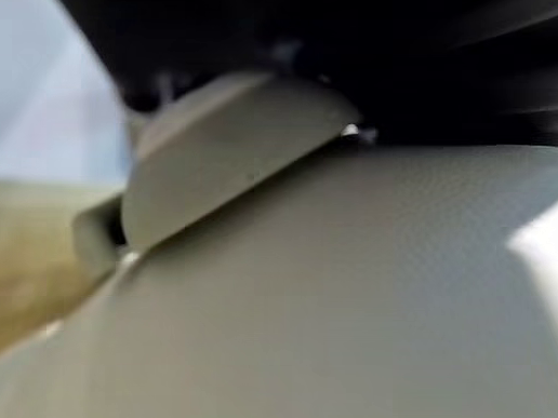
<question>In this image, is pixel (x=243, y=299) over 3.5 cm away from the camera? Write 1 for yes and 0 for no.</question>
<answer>1</answer>
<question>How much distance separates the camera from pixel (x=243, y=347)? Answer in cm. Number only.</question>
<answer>6.9</answer>
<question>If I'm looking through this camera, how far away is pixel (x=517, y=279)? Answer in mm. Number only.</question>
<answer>64</answer>
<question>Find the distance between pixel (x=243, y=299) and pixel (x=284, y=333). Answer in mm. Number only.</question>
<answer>13</answer>
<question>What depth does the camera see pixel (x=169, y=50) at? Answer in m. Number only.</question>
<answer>0.090</answer>
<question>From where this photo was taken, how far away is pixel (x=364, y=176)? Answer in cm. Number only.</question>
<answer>8.6</answer>
